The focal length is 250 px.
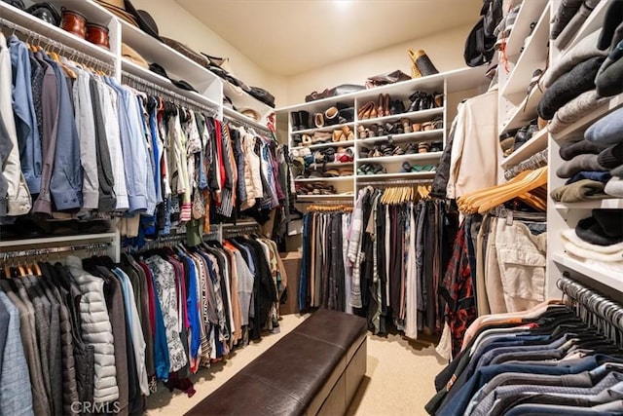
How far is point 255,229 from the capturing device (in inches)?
111

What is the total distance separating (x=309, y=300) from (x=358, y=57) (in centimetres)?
298

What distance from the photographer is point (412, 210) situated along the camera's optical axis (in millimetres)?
2152

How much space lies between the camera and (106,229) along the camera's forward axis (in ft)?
4.69

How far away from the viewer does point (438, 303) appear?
79.0 inches

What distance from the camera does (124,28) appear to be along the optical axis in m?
1.59

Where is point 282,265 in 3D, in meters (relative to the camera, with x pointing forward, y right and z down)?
(2.62, -0.31, 0.61)

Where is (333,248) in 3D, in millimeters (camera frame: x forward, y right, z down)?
(2512, 223, 417)

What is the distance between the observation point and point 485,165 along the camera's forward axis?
156cm

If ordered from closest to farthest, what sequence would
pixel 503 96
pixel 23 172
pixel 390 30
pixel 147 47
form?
pixel 23 172 < pixel 503 96 < pixel 147 47 < pixel 390 30

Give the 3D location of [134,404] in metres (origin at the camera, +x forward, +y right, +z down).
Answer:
(1.39, -1.00, 1.11)

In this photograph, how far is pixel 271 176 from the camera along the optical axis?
233 centimetres

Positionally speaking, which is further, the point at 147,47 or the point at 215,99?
the point at 215,99

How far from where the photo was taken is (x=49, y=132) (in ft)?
3.42

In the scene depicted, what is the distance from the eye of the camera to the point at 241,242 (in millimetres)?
2375

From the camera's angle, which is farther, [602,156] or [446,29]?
[446,29]

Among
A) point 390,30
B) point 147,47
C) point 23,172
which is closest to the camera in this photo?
point 23,172

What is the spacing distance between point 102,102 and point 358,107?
7.62 feet

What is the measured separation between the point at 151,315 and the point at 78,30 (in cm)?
165

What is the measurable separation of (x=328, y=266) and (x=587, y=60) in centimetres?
224

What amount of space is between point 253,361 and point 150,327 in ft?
2.19

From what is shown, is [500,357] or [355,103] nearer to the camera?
[500,357]

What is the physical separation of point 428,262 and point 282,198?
1.46 m
